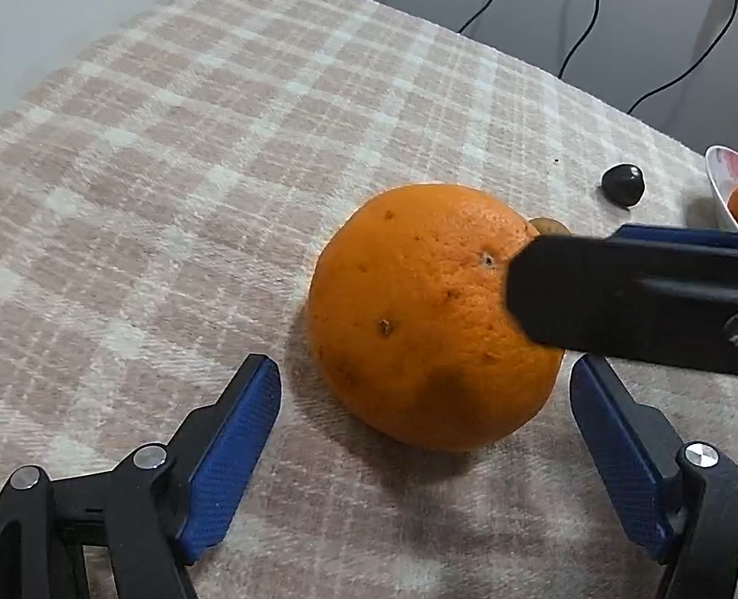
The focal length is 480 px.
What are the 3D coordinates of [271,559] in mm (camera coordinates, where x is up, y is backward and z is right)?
(-66, -105, -26)

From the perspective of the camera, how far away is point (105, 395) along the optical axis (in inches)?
4.55

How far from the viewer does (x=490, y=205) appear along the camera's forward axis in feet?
0.39

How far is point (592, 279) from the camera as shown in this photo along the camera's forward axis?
2.55 inches

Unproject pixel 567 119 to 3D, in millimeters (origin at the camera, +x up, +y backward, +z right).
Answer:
(119, -280, 132)

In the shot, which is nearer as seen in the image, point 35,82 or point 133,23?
point 35,82

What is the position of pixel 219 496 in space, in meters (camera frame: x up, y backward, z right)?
(-0.038, -0.083, -0.029)

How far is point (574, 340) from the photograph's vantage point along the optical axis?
6.7cm

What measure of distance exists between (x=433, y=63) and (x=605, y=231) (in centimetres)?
15.2

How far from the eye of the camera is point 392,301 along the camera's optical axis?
0.344 ft

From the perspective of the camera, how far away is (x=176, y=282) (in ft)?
0.47

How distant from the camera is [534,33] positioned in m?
0.45

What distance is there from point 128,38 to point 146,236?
0.14 m

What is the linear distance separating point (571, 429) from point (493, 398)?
0.217 feet

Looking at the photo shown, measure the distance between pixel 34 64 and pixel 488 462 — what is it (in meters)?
0.25

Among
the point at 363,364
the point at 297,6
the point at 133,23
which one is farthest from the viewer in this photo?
the point at 297,6

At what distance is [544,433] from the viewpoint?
146 millimetres

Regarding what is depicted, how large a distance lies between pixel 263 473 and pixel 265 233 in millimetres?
82

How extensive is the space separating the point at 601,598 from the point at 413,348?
10.5 centimetres

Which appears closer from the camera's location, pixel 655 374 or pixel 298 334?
pixel 298 334

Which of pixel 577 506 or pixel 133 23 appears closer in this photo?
pixel 577 506

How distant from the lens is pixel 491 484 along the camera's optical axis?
13.2 cm

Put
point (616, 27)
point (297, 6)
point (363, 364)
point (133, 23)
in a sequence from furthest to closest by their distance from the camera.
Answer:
point (616, 27) → point (297, 6) → point (133, 23) → point (363, 364)
